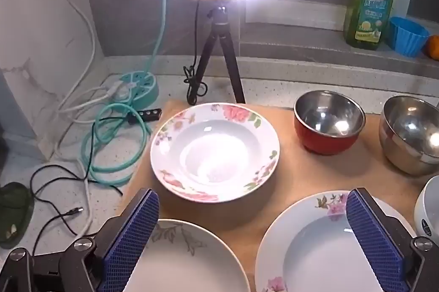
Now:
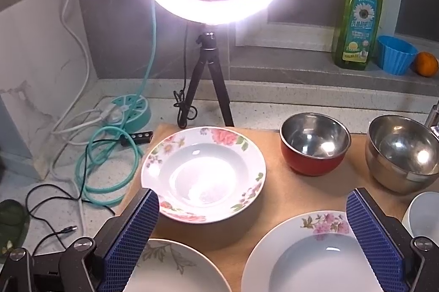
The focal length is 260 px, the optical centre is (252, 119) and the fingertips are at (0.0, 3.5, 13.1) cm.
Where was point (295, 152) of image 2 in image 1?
[309, 130]
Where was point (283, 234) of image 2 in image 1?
[297, 215]
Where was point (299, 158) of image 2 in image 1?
[314, 136]
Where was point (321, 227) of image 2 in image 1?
[336, 207]
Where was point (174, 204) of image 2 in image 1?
[185, 182]
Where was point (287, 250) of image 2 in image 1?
[301, 231]
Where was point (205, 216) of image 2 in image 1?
[217, 195]
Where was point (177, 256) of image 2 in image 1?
[187, 237]
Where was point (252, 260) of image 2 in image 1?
[266, 241]
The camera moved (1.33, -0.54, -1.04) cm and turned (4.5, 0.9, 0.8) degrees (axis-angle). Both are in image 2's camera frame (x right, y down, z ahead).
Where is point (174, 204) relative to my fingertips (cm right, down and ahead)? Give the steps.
In image 1: (185, 182)
Lens distortion: small
Without the rotation = (185, 182) rotated by (-4.5, -0.9, -0.8) degrees = (180, 205)
Disparity in x = 180 - 174 = 6 px, too small to triangulate
Estimated depth ~ 32.2 cm
Right of the camera ~ -10.4 cm
Down from the camera ~ 11.3 cm
From the fingertips = (right, down, depth) - fingertips = (-10.4, 11.3, 32.2) - (0.0, 3.5, 13.1) = (-10.4, 7.8, 19.1) cm
Is that point where the fingertips would close? no
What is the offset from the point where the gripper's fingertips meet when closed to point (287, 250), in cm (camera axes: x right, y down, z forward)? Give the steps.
In image 1: (301, 231)
Lens distortion: too large to triangulate
Estimated depth ~ 27.3 cm
Right of the camera ~ 4.0 cm
Down from the camera ~ 15.4 cm
From the fingertips = (right, down, depth) - fingertips = (4.0, 15.4, 27.3) - (0.0, 3.5, 13.1) = (4.0, 11.9, 14.2) cm
Is that point where the fingertips would close? no
